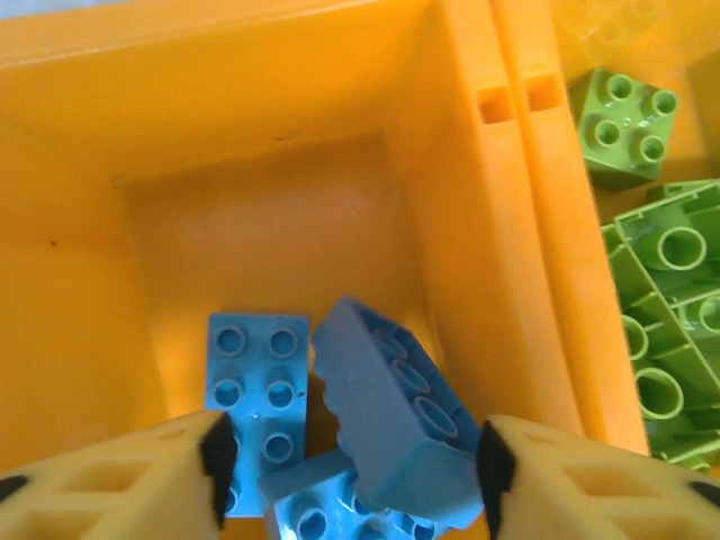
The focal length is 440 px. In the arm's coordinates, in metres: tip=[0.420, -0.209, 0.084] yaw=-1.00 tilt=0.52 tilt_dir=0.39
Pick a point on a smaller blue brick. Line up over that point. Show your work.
Smaller blue brick: pixel (311, 497)
Where the gripper would land: (351, 420)
Offset right in the picture: about -0.009 m
Offset up in the picture: about -0.024 m
Picture right, in the arm's axes = (cos(yaw), sin(yaw)) = (cos(-1.00), sin(-1.00)) = (0.540, -0.841)
Picture up, in the arm's axes = (-sin(yaw), cos(yaw)) = (0.841, 0.540)
Move = offset right * picture right + offset up * picture up = -0.009 * (0.540, -0.841) + (-0.024) * (0.841, 0.540) = (-0.025, -0.005) m
Target = tip + move = (0.420, -0.209) + (-0.025, -0.005) = (0.395, -0.214) m
Distance to move = sqrt((-0.025)^2 + (-0.005)^2) = 0.025 m
Lined up already (within 0.02 m)? 0.025 >= 0.02, so no
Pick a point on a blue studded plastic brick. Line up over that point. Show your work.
Blue studded plastic brick: pixel (255, 351)
Where the gripper would land: (351, 420)
Offset right in the picture: about -0.027 m
Offset up in the picture: about 0.012 m
Picture right, in the arm's axes = (cos(yaw), sin(yaw)) = (cos(-1.00), sin(-1.00)) = (0.540, -0.841)
Picture up, in the arm's axes = (-sin(yaw), cos(yaw)) = (0.841, 0.540)
Move = offset right * picture right + offset up * picture up = -0.027 * (0.540, -0.841) + 0.012 * (0.841, 0.540) = (-0.004, 0.029) m
Target = tip + move = (0.420, -0.209) + (-0.004, 0.029) = (0.416, -0.180) m
Distance to move = sqrt((-0.004)^2 + 0.029^2) = 0.029 m
Lined up already (within 0.02 m)? 0.029 >= 0.02, so no
